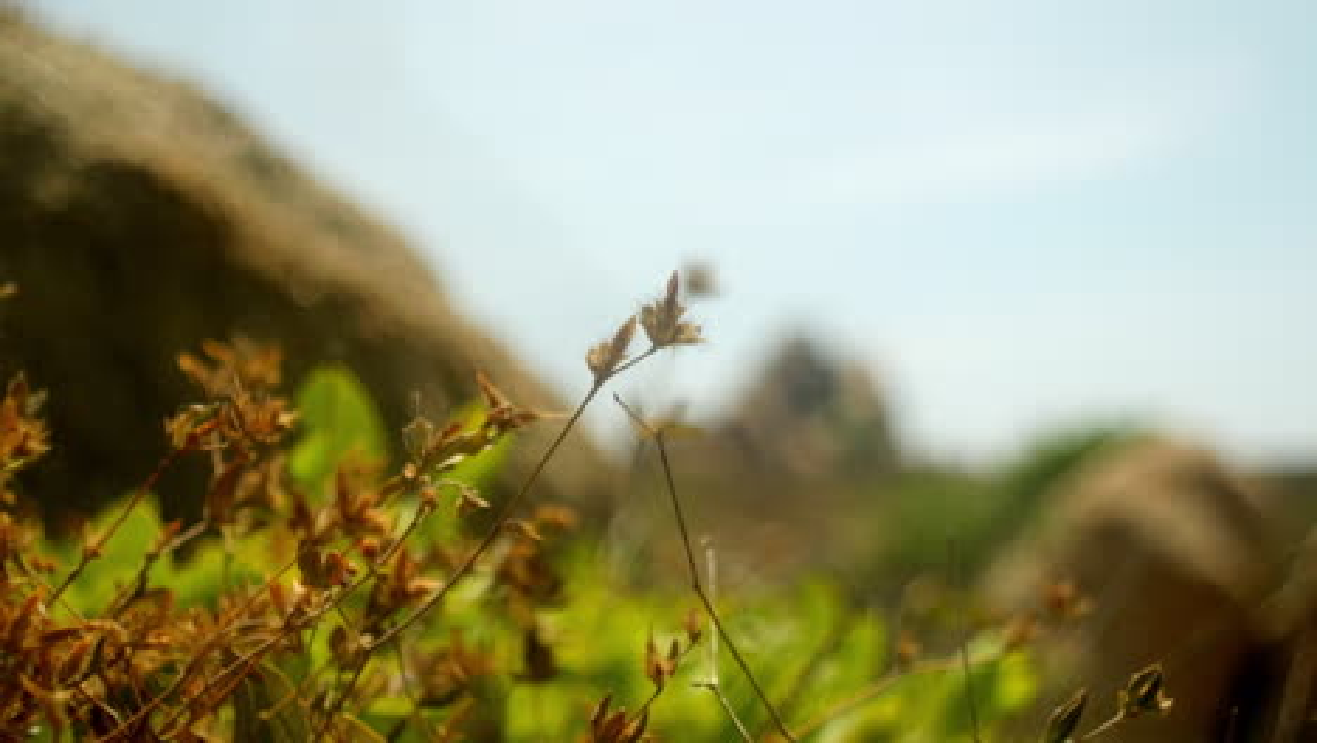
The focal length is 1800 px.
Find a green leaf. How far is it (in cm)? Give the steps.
Pixel: (333, 426)
Endpoints: (319, 491), (347, 370)
Span in pixels = √((347 − 319)² + (491 − 370)²) = 124 px
Actual span ≈ 4.4 cm
Distance from the camera = focal length × actual span / span in pixels = 1800 × 4.4 / 124 = 63.9 cm
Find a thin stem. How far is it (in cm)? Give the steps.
Pixel: (507, 507)
Endpoints: (372, 648), (654, 347)
Span in pixels = √((654 − 372)² + (648 − 347)²) = 412 px
Actual span ≈ 10.0 cm
Distance from the camera = focal length × actual span / span in pixels = 1800 × 10.0 / 412 = 43.7 cm
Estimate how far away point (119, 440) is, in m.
0.837
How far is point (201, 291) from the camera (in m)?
0.885
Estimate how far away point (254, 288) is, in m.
0.903
